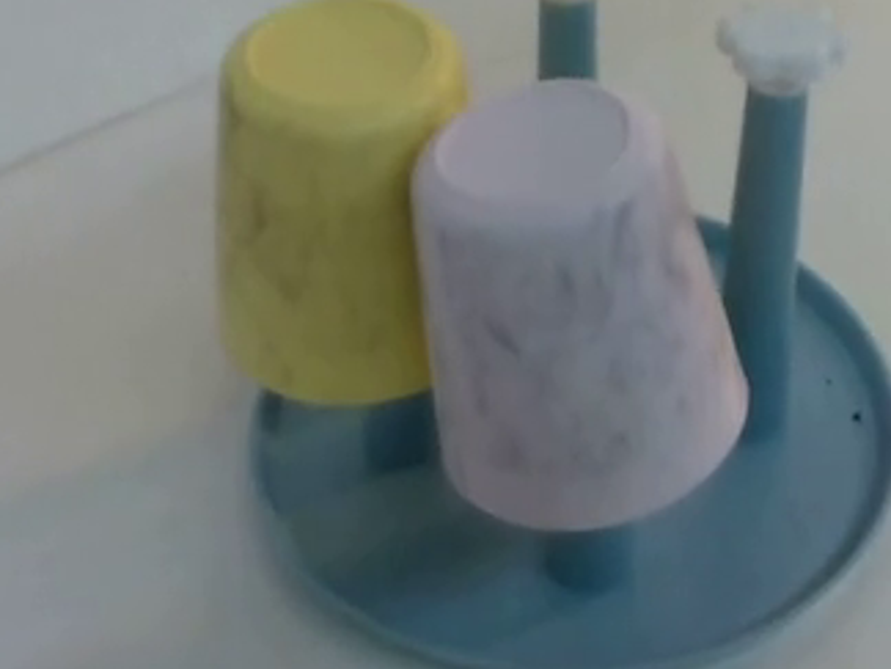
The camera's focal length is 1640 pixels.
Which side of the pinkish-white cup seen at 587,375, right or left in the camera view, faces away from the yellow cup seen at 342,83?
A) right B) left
A)
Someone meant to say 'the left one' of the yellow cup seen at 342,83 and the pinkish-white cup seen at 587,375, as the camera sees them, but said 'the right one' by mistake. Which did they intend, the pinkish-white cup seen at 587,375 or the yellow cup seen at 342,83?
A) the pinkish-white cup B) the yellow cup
B)
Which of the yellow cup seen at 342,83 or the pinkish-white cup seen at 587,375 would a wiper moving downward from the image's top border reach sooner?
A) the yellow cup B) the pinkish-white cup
A)
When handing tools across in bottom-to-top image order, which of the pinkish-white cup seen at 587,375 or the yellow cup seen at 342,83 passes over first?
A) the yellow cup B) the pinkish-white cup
B)
